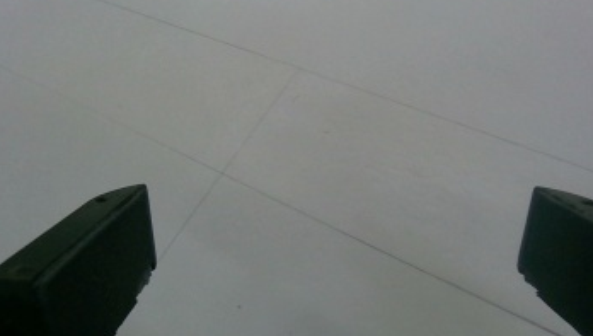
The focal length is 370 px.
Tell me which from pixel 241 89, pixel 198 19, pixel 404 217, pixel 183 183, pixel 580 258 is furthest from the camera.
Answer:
pixel 198 19

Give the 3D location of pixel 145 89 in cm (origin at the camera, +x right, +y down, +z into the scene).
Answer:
(-10.5, -5.4, 26.0)

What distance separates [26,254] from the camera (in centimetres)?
6.1

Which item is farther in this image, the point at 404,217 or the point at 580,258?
the point at 404,217

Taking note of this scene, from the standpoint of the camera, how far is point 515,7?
265mm

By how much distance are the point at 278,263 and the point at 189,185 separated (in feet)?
0.23

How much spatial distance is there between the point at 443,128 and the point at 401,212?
0.203 feet

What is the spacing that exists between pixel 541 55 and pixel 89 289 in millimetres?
282

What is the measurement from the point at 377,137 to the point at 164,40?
0.588 feet

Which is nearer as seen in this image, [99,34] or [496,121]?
[496,121]

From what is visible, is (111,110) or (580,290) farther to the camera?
(111,110)

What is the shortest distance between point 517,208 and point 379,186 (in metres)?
0.07

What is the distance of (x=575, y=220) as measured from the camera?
74mm

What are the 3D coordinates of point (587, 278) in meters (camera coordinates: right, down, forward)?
(0.058, 0.022, 0.072)

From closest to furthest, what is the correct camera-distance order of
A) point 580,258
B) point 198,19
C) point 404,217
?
point 580,258 < point 404,217 < point 198,19

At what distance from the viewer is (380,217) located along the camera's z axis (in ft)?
0.65

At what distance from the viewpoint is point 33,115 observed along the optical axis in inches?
10.19

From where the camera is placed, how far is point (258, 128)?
0.766 feet

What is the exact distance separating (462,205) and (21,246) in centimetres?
24.6

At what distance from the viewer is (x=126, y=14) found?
12.00 inches

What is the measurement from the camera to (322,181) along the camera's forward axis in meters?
0.21

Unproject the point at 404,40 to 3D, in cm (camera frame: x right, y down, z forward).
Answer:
(7.6, -8.9, 26.0)

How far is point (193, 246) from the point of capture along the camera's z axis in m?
0.20
